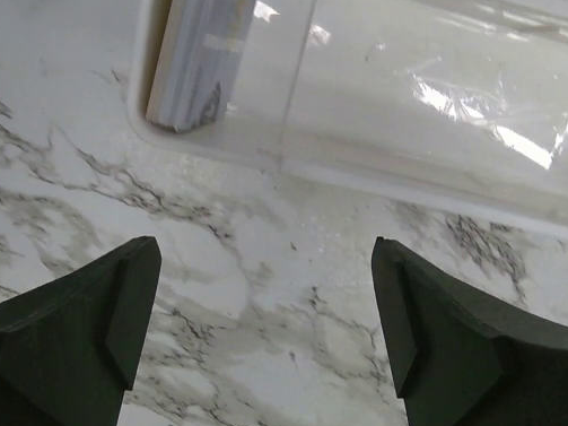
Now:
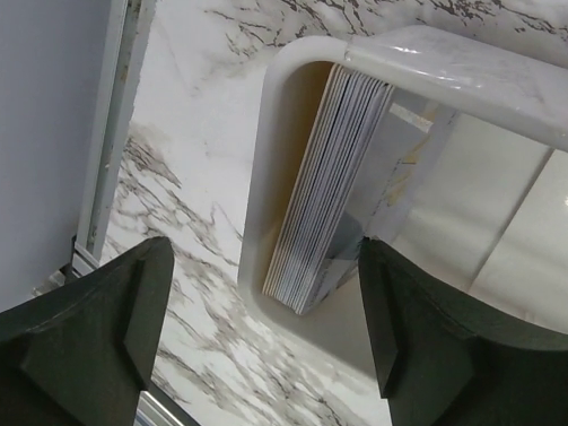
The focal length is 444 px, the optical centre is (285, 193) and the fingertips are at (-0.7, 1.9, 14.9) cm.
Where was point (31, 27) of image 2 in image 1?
out of view
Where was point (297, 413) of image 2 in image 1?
[152, 344]
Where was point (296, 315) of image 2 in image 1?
[175, 133]
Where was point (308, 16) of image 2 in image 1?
out of view
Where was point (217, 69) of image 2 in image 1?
out of view
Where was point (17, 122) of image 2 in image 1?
out of view
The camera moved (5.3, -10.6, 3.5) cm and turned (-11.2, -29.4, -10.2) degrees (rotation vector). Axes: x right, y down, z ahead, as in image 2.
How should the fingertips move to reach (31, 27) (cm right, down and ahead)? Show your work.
In image 1: out of view, so can't triangulate
Depth by eye ≈ 21.6 cm
Right of the camera ≈ -12.5 cm
Down from the camera ≈ -8.2 cm
From the fingertips = (right, down, depth) − fingertips = (-12.5, -8.2, 21.6) − (-0.7, 1.9, 14.9) = (-11.8, -10.1, 6.7) cm
Between the fingers? no
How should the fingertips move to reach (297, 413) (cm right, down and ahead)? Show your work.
In image 1: (152, 344)
Lens distortion: small
With the camera's turn undone = (152, 344) rotated by (11.2, 29.4, 10.2) degrees = (370, 244)
Parallax in y = 244 − 413 = -169 px
Pixels from centre = 244 − 193 = 51 px
Depth = (focal length × move down − pixels from centre × move ahead) / parallax = (444 × (-10.6) − 51 × 3.5) / (-169) = (-4706.4 − 178.5) / (-169) = -4884.9 / (-169) = 28.9 cm
Right of the camera = (x − centre x) × depth / focal length = (297 − 285) × 28.9 / 444 = 0.8 cm
Down from the camera = (y − centre y) × depth / focal length = (413 − 193) × 28.9 / 444 = 14.3 cm
From the fingertips = (right, down, depth) − fingertips = (0.8, 14.3, 28.9) − (-0.7, 1.9, 14.9) = (1.5, 12.4, 14.0) cm
Between the fingers? no
